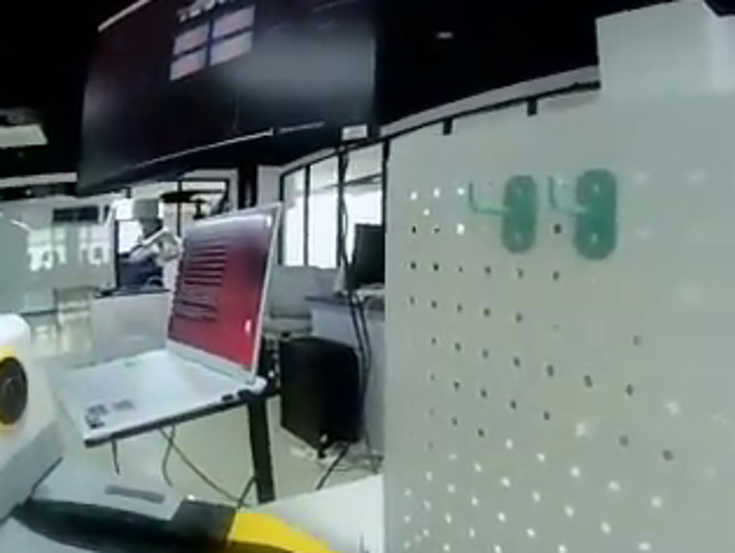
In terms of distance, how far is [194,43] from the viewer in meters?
0.655

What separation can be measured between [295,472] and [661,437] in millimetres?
2278

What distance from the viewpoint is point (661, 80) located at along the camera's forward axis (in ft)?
7.336

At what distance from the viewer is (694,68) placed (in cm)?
205.6

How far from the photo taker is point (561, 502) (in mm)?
240

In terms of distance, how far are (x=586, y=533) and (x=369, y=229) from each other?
2.619m

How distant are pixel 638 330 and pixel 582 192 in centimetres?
7.5

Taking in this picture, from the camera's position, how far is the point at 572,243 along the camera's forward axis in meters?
0.239

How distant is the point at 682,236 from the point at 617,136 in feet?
0.195

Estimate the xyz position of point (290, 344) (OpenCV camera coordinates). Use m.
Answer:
(-0.410, 0.354, 2.590)

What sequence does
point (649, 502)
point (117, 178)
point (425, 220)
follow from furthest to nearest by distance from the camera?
point (117, 178) > point (425, 220) > point (649, 502)

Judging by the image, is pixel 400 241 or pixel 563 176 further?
pixel 400 241

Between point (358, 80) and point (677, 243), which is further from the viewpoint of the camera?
point (358, 80)

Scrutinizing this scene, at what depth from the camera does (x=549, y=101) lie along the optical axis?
366.6cm

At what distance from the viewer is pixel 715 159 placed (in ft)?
0.558

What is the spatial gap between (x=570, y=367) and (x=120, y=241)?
5971 mm

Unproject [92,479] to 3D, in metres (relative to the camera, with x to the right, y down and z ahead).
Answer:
(-0.110, 0.074, 0.160)

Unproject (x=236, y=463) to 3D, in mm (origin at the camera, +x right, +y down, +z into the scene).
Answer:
(-674, 925, 2313)

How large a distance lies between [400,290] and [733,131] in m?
0.259

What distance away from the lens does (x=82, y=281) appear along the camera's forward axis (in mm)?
5334

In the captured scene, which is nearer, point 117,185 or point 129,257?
point 117,185

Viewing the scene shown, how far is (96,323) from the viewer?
361.7 centimetres

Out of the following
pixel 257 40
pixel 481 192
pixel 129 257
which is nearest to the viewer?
pixel 481 192
